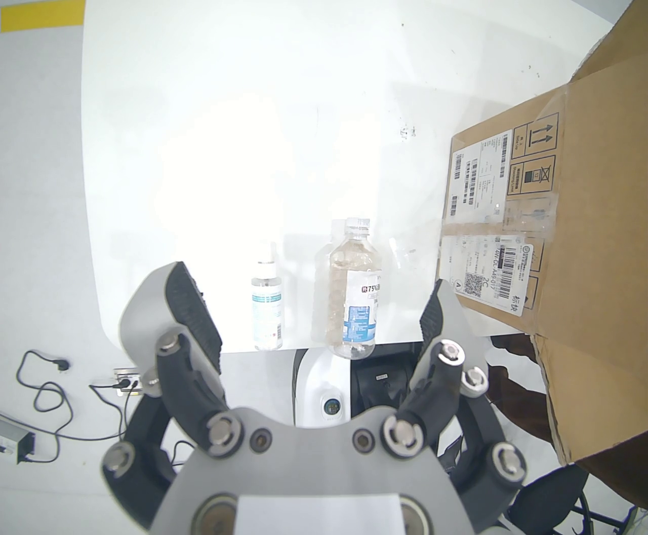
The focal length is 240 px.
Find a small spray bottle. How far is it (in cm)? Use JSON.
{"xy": [266, 284], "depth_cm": 30.1}
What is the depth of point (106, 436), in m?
0.92
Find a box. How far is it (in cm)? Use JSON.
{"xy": [545, 238], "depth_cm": 21.6}
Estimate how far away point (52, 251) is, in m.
0.78
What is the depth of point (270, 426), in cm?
6.1
